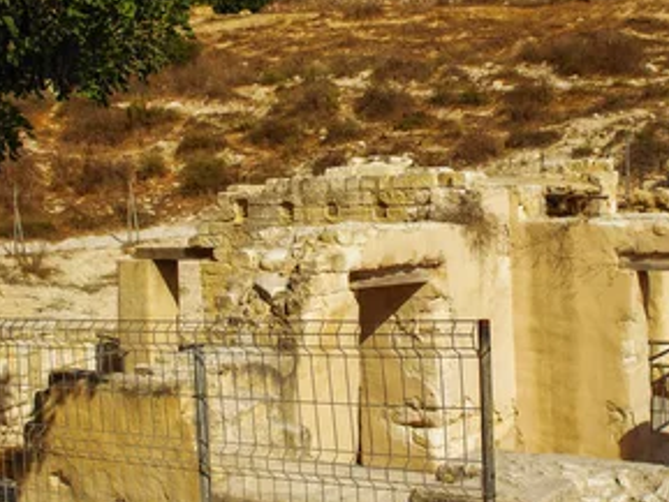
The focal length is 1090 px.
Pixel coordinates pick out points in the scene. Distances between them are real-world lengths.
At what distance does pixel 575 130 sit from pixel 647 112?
2026 millimetres

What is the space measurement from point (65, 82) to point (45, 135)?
2744cm

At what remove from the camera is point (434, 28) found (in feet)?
134

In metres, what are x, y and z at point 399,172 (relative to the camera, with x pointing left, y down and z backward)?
(-0.69, -0.84, -11.52)

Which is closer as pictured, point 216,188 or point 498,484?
point 498,484

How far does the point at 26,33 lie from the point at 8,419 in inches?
223

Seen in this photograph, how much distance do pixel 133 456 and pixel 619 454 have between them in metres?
5.59

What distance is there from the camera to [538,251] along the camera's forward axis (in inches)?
444

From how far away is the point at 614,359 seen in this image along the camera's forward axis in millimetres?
10789

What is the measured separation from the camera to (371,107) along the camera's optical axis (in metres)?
32.5

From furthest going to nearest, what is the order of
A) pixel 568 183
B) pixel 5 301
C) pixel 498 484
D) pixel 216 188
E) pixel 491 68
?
pixel 491 68, pixel 216 188, pixel 5 301, pixel 568 183, pixel 498 484

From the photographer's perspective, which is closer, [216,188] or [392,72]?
[216,188]

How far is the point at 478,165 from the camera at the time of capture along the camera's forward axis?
27516 millimetres

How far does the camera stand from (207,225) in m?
13.0

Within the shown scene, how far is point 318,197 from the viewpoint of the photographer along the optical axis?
38.2 ft

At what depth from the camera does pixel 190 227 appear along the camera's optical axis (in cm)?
2621

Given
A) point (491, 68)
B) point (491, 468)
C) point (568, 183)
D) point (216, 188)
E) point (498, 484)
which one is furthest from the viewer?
point (491, 68)

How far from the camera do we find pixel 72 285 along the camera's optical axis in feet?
69.8

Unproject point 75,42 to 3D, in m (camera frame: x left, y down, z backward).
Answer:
(1.57, -1.26, -6.59)

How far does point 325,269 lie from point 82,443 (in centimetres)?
239

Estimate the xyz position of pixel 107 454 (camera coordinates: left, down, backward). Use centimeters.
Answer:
(148, 133, -724)

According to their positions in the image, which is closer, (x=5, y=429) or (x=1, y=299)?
(x=5, y=429)

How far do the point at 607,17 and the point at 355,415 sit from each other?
31876 mm
